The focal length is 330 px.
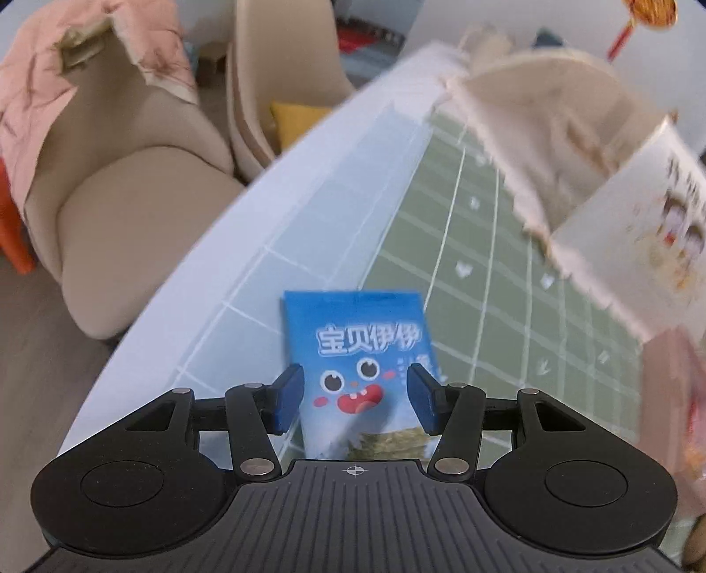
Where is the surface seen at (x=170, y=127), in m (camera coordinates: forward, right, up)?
(0.655, -0.457, 0.409)

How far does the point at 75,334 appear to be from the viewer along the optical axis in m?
0.741

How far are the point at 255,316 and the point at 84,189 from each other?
2.515 feet

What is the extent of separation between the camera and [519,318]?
0.834 feet

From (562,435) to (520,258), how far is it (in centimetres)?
26.9

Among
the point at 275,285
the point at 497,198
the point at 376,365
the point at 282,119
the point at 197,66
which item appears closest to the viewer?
the point at 376,365

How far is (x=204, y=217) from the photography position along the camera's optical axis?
2.109 ft

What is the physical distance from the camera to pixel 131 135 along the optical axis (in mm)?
630

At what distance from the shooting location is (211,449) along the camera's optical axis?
14.1 centimetres

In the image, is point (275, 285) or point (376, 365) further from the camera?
point (275, 285)

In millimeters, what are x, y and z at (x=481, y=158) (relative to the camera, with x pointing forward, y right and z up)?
(382, 167, 174)

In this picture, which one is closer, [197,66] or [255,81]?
[255,81]

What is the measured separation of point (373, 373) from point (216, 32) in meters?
2.332

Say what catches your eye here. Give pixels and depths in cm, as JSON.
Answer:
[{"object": "blue seaweed snack packet", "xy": [362, 362], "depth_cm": 18.1}]

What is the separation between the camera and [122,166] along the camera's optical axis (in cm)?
64.1

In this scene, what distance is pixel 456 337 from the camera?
0.225 metres

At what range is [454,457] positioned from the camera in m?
0.063

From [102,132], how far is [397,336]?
83.3 cm
